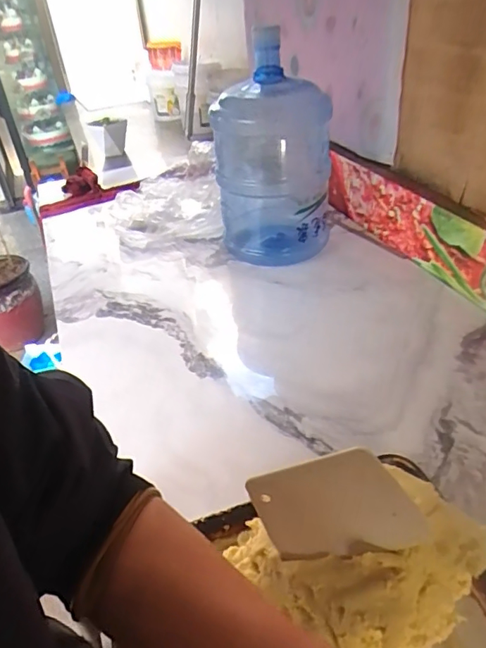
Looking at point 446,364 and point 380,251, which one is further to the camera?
point 380,251

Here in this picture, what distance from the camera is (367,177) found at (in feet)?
4.071

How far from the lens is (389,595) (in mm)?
361

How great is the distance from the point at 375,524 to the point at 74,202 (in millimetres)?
1551

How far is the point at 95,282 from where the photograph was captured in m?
1.235

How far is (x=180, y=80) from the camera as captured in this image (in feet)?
6.758

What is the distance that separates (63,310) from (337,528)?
889 millimetres

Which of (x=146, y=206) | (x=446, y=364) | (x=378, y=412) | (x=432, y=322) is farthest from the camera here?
(x=146, y=206)

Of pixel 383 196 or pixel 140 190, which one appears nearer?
pixel 383 196

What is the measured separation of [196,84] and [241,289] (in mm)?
1185

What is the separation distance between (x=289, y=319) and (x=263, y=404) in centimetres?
23.7

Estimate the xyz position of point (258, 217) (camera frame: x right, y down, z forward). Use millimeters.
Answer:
(42, -280, 1304)

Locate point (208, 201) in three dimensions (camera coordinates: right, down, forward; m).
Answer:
(-0.099, -0.346, 1.395)

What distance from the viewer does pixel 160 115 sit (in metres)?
2.395

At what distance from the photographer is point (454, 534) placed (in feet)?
1.264

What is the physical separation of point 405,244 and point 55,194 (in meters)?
1.284

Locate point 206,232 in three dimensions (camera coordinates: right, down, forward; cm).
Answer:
(-10.1, -25.2, 135.3)

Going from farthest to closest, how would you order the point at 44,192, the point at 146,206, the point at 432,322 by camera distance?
the point at 44,192 → the point at 146,206 → the point at 432,322

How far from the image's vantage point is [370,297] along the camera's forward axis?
1072 mm

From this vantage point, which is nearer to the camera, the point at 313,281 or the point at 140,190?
the point at 313,281

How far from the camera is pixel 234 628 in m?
0.272

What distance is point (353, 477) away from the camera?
1.185 ft

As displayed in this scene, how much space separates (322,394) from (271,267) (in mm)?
421
